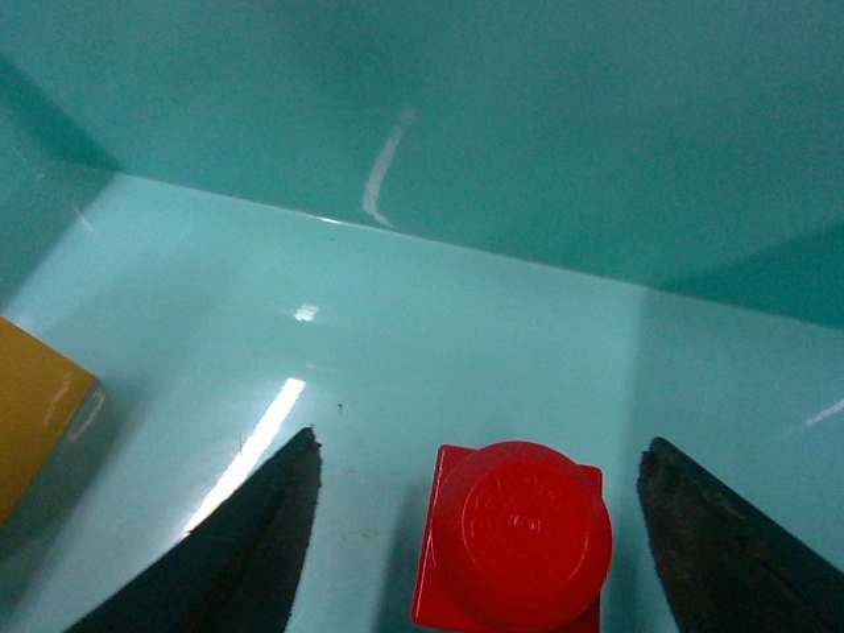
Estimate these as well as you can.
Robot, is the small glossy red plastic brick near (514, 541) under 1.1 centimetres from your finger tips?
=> no
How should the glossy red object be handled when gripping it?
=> Close the fingers evenly on opposite sides and grip firmly enough that its smooth surface doesn't slip.
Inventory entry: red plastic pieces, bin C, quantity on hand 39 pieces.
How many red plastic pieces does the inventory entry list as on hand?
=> The inventory entry lists 39 pieces on hand.
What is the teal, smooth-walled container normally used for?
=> holding or storing items
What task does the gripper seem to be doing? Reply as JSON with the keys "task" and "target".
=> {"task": "picking up an object", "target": "red object with a round top"}
